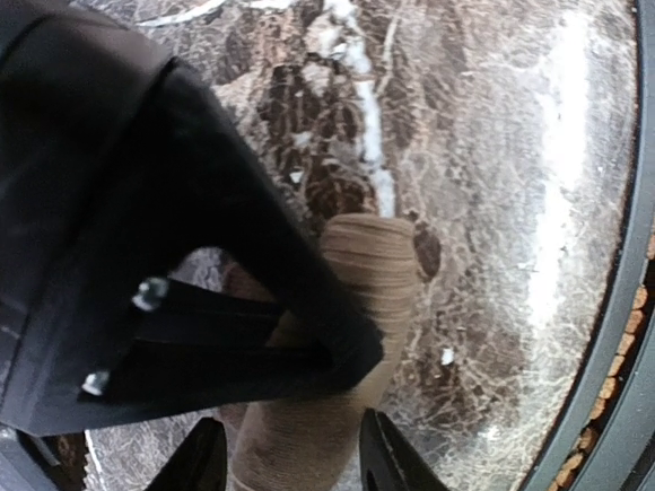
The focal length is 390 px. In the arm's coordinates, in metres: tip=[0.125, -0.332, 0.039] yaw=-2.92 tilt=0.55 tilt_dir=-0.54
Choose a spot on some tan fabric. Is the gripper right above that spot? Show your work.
Tan fabric: at (295, 445)
Spot straight below the gripper: (305, 413)
Gap right in the image ≈ -0.002 m
Gap up in the image ≈ -0.011 m
Image right, in the arm's axes = (cos(yaw), sin(yaw)) = (cos(-2.92), sin(-2.92)) = (-0.976, -0.220)
Image up, in the arm's axes = (-sin(yaw), cos(yaw)) = (0.220, -0.976)
Move = gap right * image right + gap up * image up = -0.002 * (-0.976, -0.220) + (-0.011) * (0.220, -0.976) = (0.000, 0.011) m
New position = tip + move = (0.125, -0.332) + (0.000, 0.011) = (0.125, -0.321) m
Distance to move = sqrt(0.000^2 + 0.011^2) = 0.011 m
Lined up (within 0.02 m)? 0.011 < 0.02, so yes
